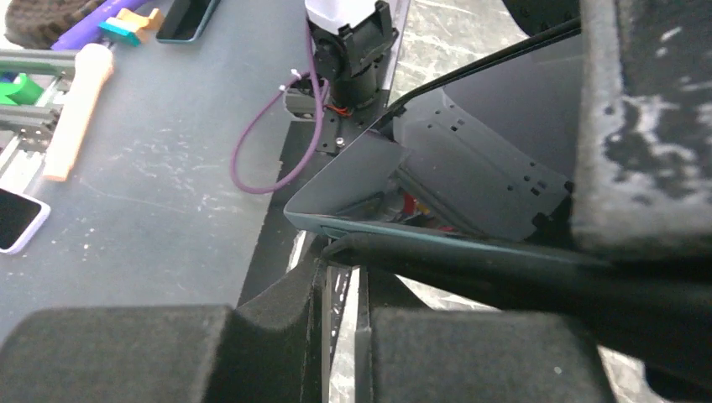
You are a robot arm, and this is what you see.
> How far is the surface at (126, 125) from where the picture was taken?
The surface at (126, 125) has a depth from the camera of 554 mm.
> Out of the surface at (209, 105) and the surface at (470, 201), which is closer in?
Of the surface at (209, 105) and the surface at (470, 201), the shallower in depth is the surface at (470, 201).
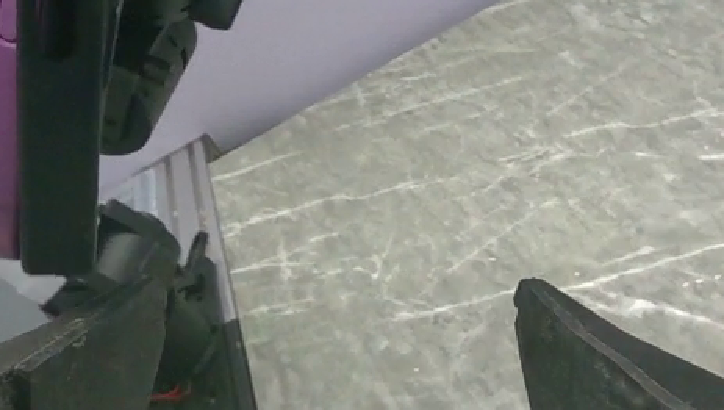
> How far is the surface at (638, 406) from where the picture was taken?
The surface at (638, 406) has a depth from the camera of 82 mm.
> Out of the surface at (638, 199) and the surface at (78, 241), which is closer in?
Of the surface at (638, 199) and the surface at (78, 241), the shallower in depth is the surface at (78, 241).
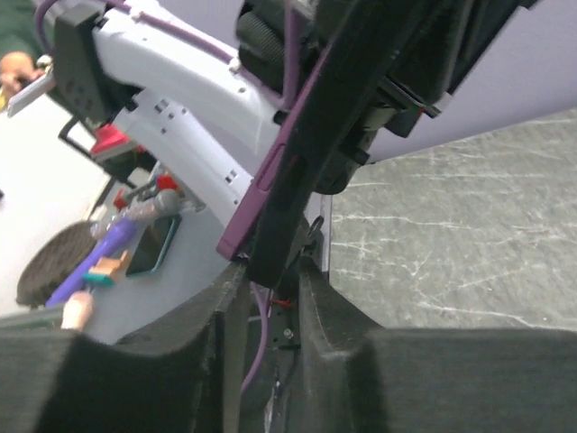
> How far is the surface at (297, 371) from where the picture was taken?
The surface at (297, 371) has a depth from the camera of 481 mm.
> Out of the surface at (160, 294) and the surface at (424, 368), which is closer in?
Of the surface at (160, 294) and the surface at (424, 368), the shallower in depth is the surface at (424, 368).
